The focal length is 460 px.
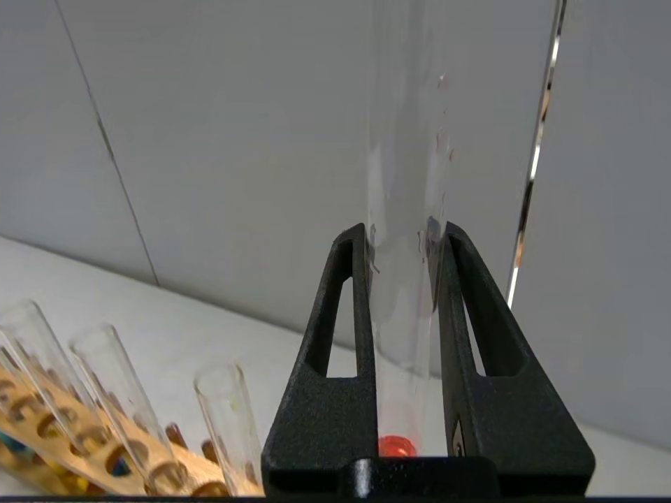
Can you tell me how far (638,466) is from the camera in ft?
1.053

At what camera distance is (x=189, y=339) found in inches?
18.80

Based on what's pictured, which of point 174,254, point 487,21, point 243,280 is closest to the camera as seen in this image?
point 487,21

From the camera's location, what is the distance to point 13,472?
347 mm

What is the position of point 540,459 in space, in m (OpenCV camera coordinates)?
(0.044, 0.045, 0.095)

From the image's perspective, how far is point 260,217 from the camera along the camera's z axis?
413 millimetres

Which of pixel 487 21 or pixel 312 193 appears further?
pixel 312 193

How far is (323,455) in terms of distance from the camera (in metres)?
0.101

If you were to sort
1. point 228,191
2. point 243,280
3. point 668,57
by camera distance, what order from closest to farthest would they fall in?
point 668,57 < point 228,191 < point 243,280

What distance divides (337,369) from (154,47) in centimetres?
32.1

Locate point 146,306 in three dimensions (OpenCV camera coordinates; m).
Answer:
(-0.216, 0.063, 0.533)

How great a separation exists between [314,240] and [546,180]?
0.641 feet

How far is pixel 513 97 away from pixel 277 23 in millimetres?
162

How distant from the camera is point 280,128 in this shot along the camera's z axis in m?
0.350

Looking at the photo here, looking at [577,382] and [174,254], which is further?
[174,254]

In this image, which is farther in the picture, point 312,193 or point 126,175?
point 126,175

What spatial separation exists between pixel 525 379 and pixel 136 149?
43.1 centimetres

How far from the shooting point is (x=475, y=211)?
30.4 cm

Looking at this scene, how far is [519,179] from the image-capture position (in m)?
0.277

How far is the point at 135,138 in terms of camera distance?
44.0 centimetres

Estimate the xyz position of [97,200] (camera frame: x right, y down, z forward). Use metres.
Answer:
(-0.267, -0.057, 0.526)

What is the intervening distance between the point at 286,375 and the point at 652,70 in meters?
0.356

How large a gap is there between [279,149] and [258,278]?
14.9cm
